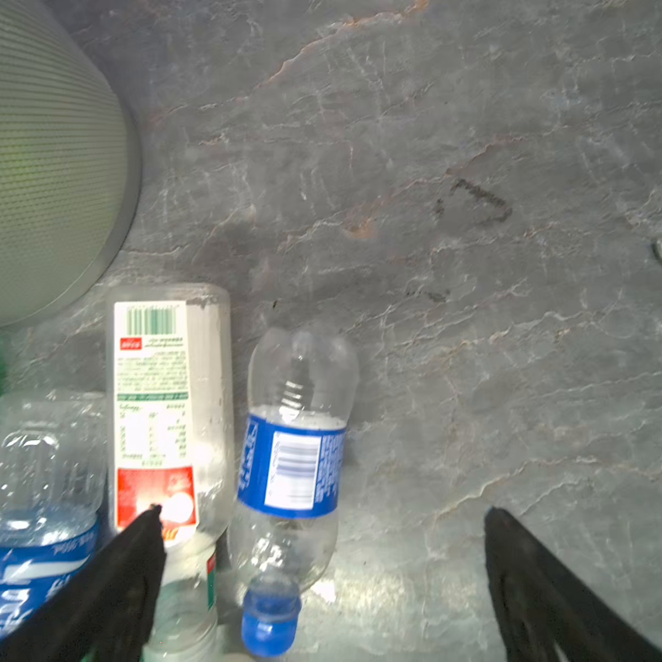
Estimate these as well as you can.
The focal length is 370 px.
Input: Is it accurate to tell a viewer of this photo that the red label at column 146, row 488 sits on the right side of the blue label at column 293, row 460?
Output: no
Input: Name the side of the blue label at column 293, row 460 where the red label at column 146, row 488 isn't, left or right.
Output: right
